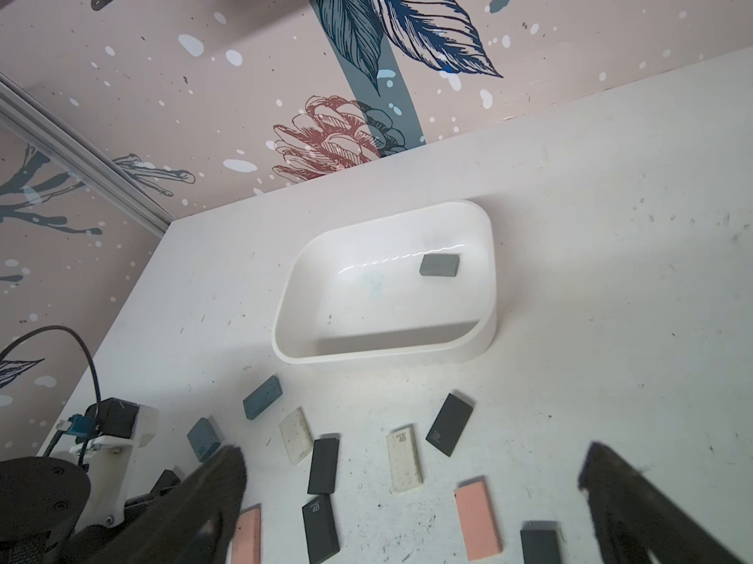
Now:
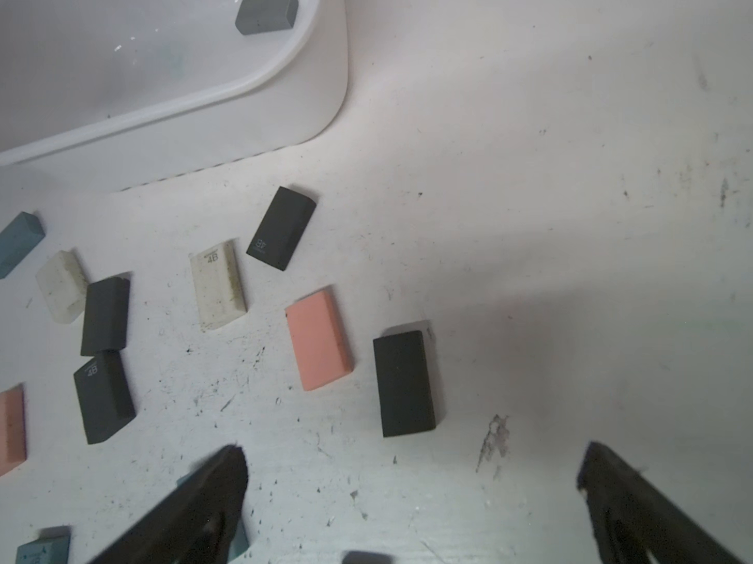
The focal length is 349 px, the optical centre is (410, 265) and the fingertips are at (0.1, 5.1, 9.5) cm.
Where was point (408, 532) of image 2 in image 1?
out of view
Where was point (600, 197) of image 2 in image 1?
[690, 447]
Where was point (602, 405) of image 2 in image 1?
out of view
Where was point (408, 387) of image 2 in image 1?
out of view
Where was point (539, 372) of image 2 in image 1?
out of view
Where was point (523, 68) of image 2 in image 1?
[623, 333]
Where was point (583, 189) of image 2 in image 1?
[676, 438]
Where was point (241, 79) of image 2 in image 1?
[447, 344]
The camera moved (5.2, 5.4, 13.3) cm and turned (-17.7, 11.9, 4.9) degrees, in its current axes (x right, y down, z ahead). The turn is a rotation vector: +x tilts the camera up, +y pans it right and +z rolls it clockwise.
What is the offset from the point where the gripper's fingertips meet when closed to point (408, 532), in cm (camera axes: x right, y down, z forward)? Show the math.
Same point in image 1: out of view, so can't triangulate
Depth ~ 16.2 cm
Right of the camera ~ -0.1 cm
Down from the camera ~ 11.6 cm
From the fingertips = (right, down, depth) - fingertips = (-0.1, 11.6, 16.2) - (0.1, 5.1, 9.5) = (-0.2, 6.5, 6.7) cm
Is that point where the fingertips would close? no
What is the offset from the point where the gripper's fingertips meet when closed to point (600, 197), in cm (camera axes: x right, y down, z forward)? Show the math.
Same point in image 1: (690, 447)
Lens distortion: small, but non-square pixels can throw off triangulation
Depth ~ 18.1 cm
Right of the camera ~ 9.8 cm
Down from the camera ~ -3.3 cm
From the fingertips = (right, down, depth) - fingertips = (9.8, -3.3, 18.1) - (0.1, 5.1, 9.5) = (9.7, -8.4, 8.6) cm
Is that point where the fingertips would close? no
